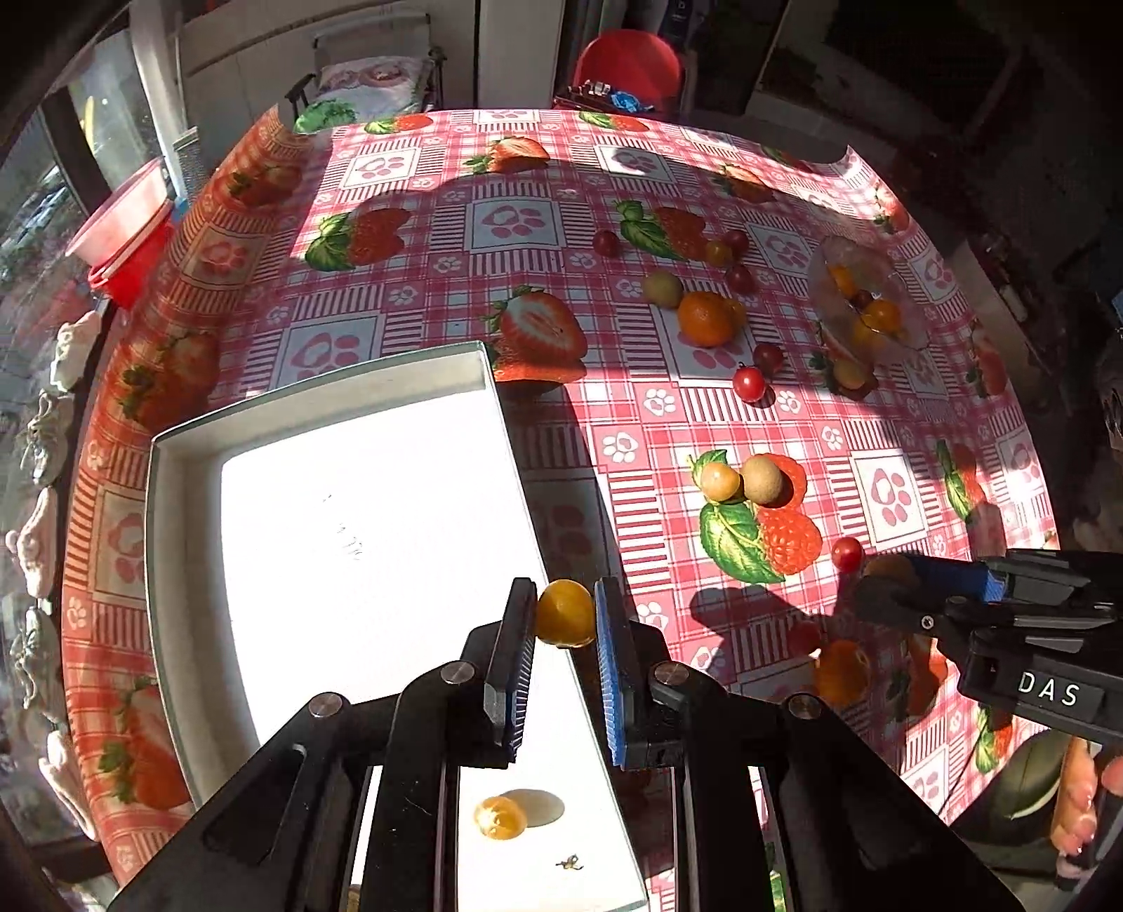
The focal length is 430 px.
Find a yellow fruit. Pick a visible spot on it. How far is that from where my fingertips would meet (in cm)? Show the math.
Where the fingertips would meet: at (565, 591), depth ≈ 13.1 cm
Yellow fruit: at (566, 612), depth ≈ 11.1 cm
Ahead = object depth − fingertip depth = 11.1 − 13.1 = -2.0 cm
Right of the fingertips ≈ 0.0 cm
Down from the fingertips ≈ 0.1 cm
Total distance = √(ahead² + right² + down²) = √((-2.0)² + 0.0² + 0.1²) = 2.0 cm
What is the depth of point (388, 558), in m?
0.197
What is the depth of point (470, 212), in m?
0.296
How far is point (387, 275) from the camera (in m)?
0.263
